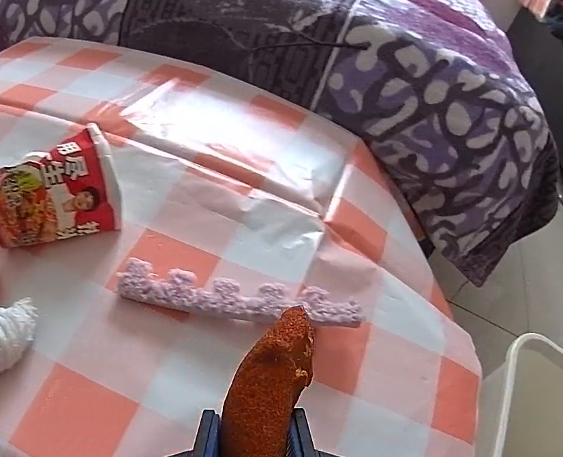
1. what is distance of the spot at pixel (215, 322) to the camera
Measure in centimeters.
24.5
2. what is distance of the spot at pixel (272, 112) to the camera
Measure in centimeters.
41.3
3. what is distance of the spot at pixel (101, 379) to the camera
Measure in centimeters.
20.5
4. what is distance of the spot at pixel (221, 124) to the camera
Measure in centimeters.
37.0
5. what is distance of the spot at pixel (468, 227) to the camera
Measure in centimeters.
45.1
